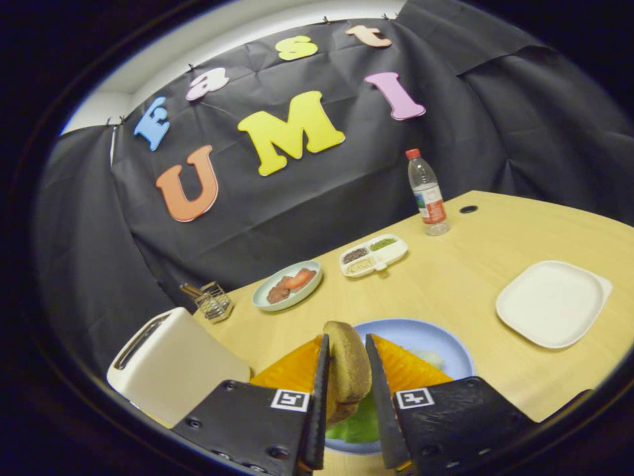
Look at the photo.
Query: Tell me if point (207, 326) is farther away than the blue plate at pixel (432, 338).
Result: yes
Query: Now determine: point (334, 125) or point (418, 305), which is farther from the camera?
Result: Point (334, 125) lies farther out.
